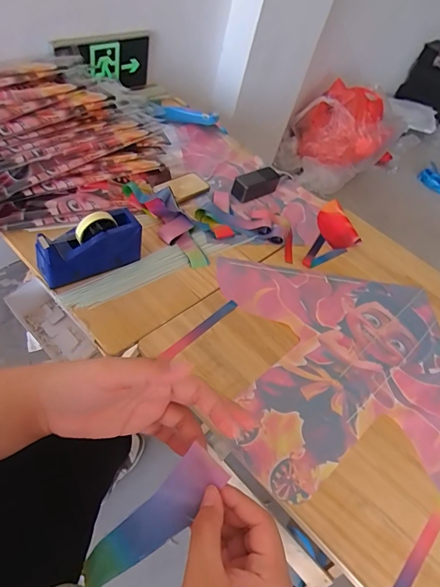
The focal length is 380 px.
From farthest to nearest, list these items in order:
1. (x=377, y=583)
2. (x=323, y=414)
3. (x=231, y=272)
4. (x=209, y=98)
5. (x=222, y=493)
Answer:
1. (x=209, y=98)
2. (x=231, y=272)
3. (x=323, y=414)
4. (x=377, y=583)
5. (x=222, y=493)

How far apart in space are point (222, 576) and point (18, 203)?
0.790 meters

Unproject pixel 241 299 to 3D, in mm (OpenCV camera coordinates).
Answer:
(43, 17, 823)

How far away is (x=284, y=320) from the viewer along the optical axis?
2.652 feet

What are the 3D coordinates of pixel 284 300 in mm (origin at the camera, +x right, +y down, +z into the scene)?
(140, 20, 855)

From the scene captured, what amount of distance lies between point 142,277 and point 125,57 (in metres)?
0.769

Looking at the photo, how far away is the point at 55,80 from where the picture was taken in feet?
3.062

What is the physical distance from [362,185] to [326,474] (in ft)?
6.014

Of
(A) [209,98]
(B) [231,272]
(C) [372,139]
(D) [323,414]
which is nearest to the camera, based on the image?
(D) [323,414]

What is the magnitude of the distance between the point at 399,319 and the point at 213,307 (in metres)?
0.431

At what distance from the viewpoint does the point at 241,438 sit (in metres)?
0.615

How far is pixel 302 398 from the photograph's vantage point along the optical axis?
70.2cm

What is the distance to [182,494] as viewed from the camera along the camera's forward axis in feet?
0.970

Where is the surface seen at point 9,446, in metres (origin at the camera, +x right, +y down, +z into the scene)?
(-0.173, 0.126, 0.285)

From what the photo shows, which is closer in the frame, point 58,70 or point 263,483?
point 263,483

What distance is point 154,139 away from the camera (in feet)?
3.383

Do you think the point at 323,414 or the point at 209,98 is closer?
the point at 323,414

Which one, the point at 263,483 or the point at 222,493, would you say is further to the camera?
the point at 263,483

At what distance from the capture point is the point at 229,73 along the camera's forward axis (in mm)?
1568

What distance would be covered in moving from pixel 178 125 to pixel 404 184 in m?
1.637

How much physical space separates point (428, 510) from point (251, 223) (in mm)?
687

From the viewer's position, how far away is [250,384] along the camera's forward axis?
696 millimetres

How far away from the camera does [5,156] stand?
798 mm
